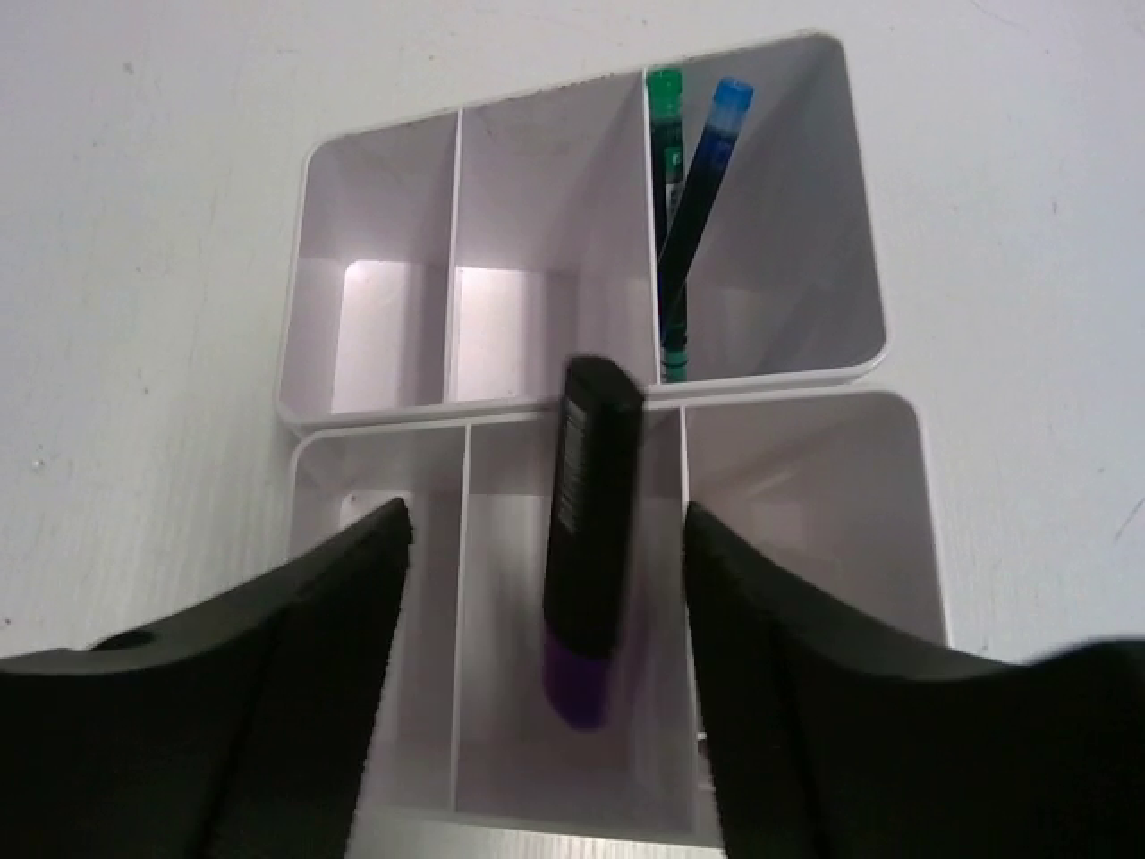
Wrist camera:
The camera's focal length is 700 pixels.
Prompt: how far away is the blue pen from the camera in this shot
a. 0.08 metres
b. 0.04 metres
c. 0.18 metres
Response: c

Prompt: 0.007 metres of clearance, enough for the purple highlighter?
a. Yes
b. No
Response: b

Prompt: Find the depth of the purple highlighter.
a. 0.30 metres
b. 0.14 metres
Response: b

